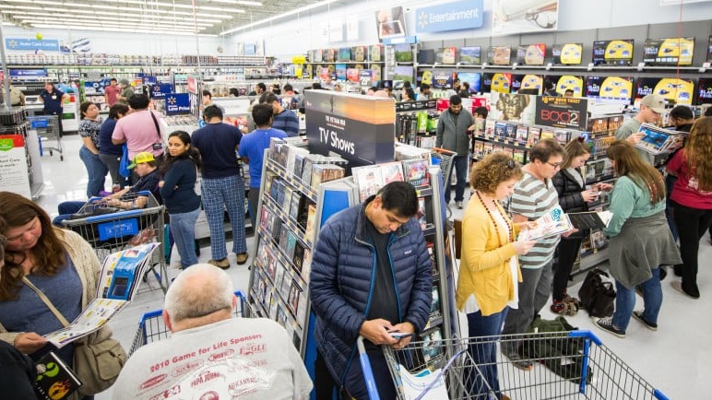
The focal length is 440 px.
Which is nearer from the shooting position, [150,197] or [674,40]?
[150,197]

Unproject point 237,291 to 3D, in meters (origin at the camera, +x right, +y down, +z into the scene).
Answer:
(-0.65, 0.50, 2.41)

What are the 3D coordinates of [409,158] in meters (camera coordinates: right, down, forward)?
(0.33, -0.25, 2.68)

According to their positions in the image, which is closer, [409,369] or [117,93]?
[409,369]

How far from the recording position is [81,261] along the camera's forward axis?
85.0 inches

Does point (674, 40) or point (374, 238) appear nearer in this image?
point (374, 238)

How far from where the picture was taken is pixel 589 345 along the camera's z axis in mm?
1991

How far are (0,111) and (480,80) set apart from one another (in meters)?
11.7

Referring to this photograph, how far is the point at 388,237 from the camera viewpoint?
7.00 ft

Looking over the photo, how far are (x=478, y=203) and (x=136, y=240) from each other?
2.94 meters

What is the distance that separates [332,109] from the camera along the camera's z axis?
2.98 meters

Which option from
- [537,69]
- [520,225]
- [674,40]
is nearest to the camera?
[520,225]

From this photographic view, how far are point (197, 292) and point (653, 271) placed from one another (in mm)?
3719

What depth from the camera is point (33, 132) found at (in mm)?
7663

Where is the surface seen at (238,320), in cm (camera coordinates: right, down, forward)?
(-40, 41, 149)

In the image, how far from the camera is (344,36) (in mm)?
20880

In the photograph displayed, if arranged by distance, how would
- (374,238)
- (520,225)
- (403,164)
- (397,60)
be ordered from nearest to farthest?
1. (374,238)
2. (403,164)
3. (520,225)
4. (397,60)

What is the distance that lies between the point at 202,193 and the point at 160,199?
0.44 metres

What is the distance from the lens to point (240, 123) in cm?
670

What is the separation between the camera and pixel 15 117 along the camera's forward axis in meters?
6.84

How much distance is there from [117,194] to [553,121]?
5.14 meters

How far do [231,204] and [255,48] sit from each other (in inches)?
1175

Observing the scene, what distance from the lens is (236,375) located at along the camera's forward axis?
139cm
